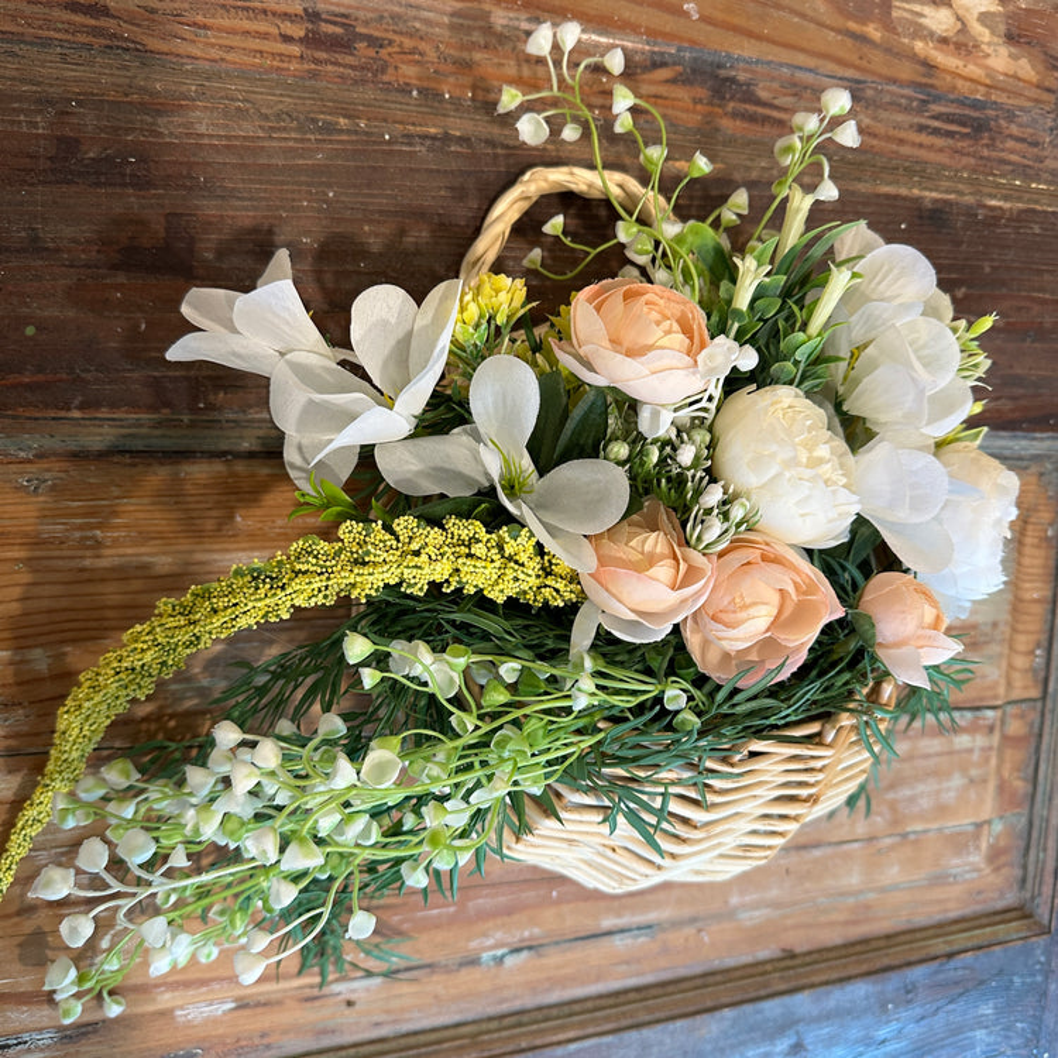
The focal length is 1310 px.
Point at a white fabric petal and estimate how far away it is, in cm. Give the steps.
Pixel: (226, 351)
Endpoints: (169, 346), (280, 359)
Size in pixels = √((280 − 169)² + (359 − 346)²) = 112 px
True size ≈ 4.2 cm
Depth = focal length × true size ÷ size in pixels = 1310 × 4.2 ÷ 112 = 49.1 cm
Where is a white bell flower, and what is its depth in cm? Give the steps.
Pixel: (511, 466)
Endpoints: (381, 446), (618, 519)
Size in pixels = √((618 − 381)² + (519 − 446)²) = 248 px
True size ≈ 9.0 cm
Depth = focal length × true size ÷ size in pixels = 1310 × 9.0 ÷ 248 = 47.5 cm
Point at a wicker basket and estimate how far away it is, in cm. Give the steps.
Pixel: (737, 776)
Endpoints: (545, 167), (720, 878)
Size in pixels = √((720 − 545)² + (878 − 167)²) = 732 px
True size ≈ 30.9 cm
Depth = focal length × true size ÷ size in pixels = 1310 × 30.9 ÷ 732 = 55.3 cm
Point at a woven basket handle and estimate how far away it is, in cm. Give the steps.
Pixel: (538, 191)
Endpoints: (463, 258), (632, 177)
Size in pixels = √((632 − 463)² + (258 − 177)²) = 187 px
True size ≈ 8.3 cm
Depth = focal length × true size ÷ size in pixels = 1310 × 8.3 ÷ 187 = 58.1 cm
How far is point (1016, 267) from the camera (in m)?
0.697
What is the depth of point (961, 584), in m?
0.547
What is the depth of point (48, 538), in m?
0.549
